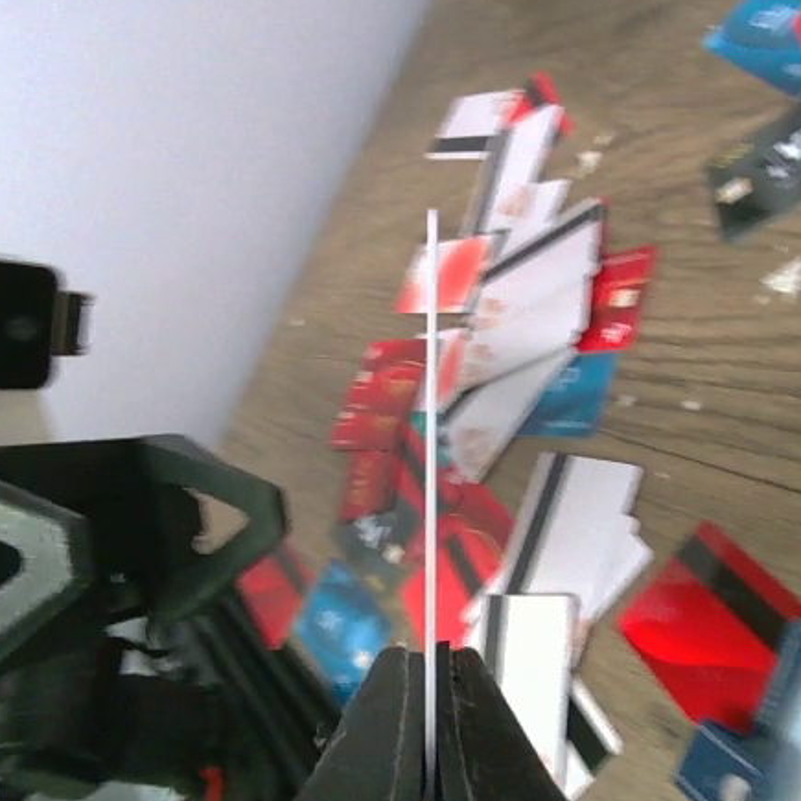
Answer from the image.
Question: what move in the camera's directions, left/right, up/down and forward/back, gets the red credit card @ [708, 623] to where the white VIP card @ [520, 150] is? (in cm) Roughly is fine.
Answer: 3 centimetres to the left / 25 centimetres up / 22 centimetres forward.

Question: is the red credit card @ [708, 623] less than 3.9 centimetres across
Answer: No.

